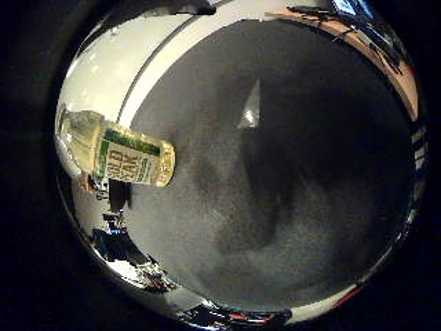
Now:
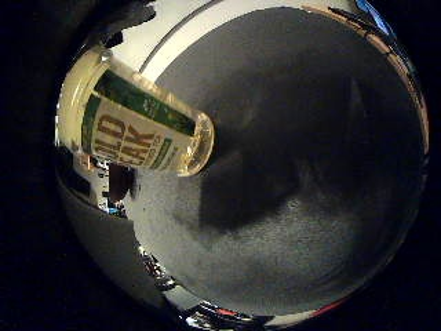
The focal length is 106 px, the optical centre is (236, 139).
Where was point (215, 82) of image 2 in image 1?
[178, 105]
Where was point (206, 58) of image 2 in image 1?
[175, 84]
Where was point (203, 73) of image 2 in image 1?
[172, 98]
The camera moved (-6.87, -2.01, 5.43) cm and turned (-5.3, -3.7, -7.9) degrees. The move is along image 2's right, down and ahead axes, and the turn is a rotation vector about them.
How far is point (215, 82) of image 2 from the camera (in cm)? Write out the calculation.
In image 1: (178, 105)
Lens distortion: too large to triangulate
Estimated depth ≈ 15.5 cm
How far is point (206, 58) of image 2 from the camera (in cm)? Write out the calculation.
In image 1: (175, 84)
Lens distortion: too large to triangulate
Estimated depth ≈ 21.7 cm
